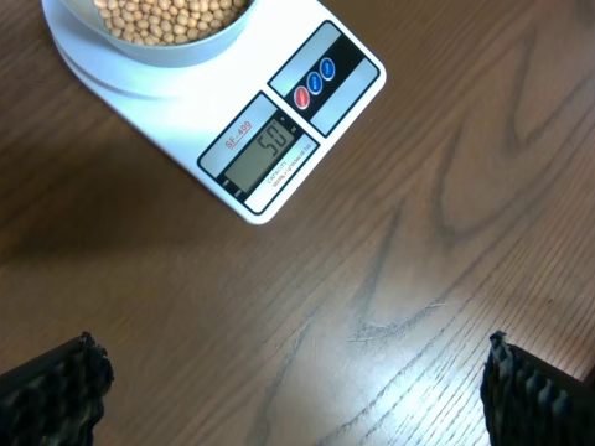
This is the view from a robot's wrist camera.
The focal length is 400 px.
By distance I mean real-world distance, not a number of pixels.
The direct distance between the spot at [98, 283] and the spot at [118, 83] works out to 129 mm.
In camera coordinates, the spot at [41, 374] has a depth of 75 mm.
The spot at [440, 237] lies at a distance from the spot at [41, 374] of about 276 mm.
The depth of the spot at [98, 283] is 267 mm.
